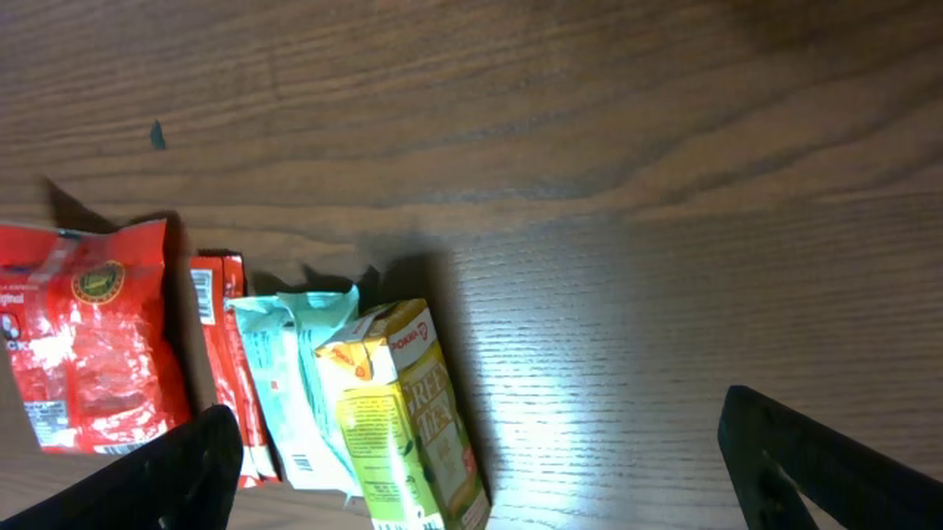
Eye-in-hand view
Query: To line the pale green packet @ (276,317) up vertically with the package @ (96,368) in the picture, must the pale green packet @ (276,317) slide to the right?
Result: no
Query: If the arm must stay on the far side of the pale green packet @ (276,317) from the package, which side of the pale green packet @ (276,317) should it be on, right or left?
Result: right
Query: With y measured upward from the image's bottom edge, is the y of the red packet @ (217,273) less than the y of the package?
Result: no
